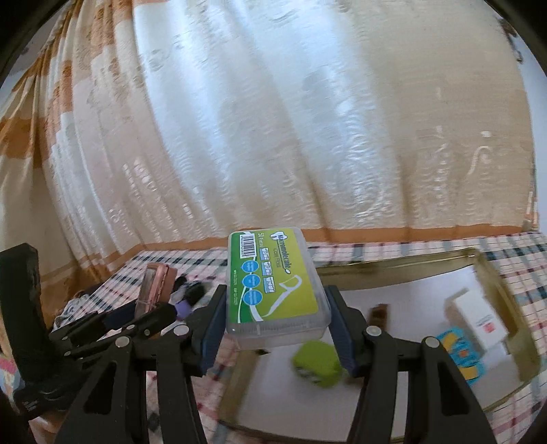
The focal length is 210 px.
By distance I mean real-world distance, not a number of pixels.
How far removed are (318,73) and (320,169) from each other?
157 mm

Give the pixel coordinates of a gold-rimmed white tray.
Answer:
(492, 273)

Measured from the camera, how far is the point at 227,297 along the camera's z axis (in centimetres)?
10.3

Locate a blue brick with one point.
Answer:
(462, 355)

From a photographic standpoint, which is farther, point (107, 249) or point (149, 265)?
point (107, 249)

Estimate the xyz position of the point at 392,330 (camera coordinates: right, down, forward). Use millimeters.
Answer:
(128, 104, 188)

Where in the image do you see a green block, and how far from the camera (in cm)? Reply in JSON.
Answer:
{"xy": [318, 364], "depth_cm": 15.3}

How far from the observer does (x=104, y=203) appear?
539mm

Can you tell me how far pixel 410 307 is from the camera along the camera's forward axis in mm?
203

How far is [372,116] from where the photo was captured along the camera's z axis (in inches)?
9.25

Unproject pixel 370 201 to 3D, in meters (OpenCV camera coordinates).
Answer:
(0.153, -0.055, 0.313)

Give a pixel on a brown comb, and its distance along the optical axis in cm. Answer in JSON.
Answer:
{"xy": [378, 314], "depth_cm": 19.8}

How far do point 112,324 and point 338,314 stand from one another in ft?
0.653

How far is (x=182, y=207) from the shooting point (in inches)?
18.25

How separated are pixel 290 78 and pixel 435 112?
0.736 feet

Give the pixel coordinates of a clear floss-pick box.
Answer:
(275, 287)

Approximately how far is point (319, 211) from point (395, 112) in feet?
0.711

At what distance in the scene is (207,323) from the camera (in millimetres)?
81

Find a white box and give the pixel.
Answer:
(479, 318)

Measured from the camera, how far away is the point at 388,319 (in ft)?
0.663

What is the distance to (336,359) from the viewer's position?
0.501ft

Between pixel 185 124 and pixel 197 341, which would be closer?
pixel 197 341
